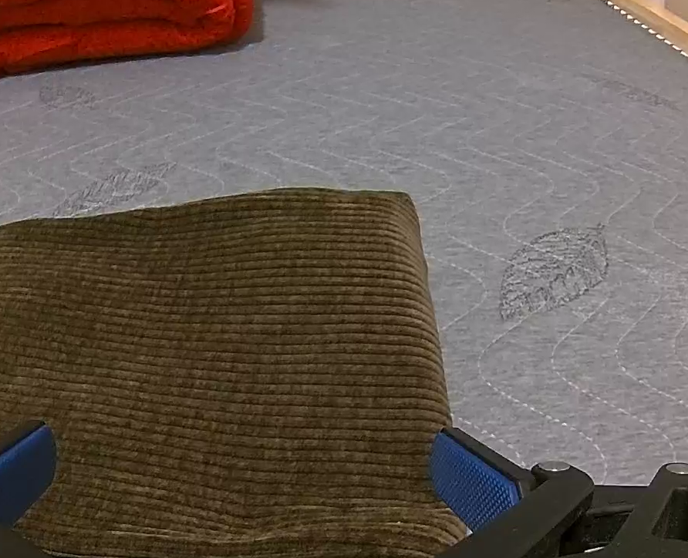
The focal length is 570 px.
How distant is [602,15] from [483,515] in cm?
124.8

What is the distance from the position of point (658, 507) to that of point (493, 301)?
0.278 metres

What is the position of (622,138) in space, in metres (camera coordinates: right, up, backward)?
(0.311, 0.152, -0.566)

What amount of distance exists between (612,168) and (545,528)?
506 mm

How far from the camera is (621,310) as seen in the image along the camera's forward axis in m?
0.342

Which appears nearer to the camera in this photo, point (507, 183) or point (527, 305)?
point (527, 305)

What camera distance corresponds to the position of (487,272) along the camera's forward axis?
1.224 feet

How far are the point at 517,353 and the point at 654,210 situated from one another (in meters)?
0.241

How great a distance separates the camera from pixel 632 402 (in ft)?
0.929

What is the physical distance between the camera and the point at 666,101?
685 mm

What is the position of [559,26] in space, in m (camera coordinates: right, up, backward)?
(0.415, 0.462, -0.943)

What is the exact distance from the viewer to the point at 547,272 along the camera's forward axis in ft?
1.224

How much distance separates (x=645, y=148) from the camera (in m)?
0.553

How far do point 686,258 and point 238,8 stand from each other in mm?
725

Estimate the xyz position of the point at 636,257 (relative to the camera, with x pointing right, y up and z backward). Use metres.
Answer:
(0.220, 0.017, -0.389)

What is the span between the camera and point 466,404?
284mm

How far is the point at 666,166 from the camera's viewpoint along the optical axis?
519mm

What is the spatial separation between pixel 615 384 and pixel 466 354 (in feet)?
0.294

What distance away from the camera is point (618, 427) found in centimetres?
27.0

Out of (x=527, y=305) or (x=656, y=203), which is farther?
(x=656, y=203)
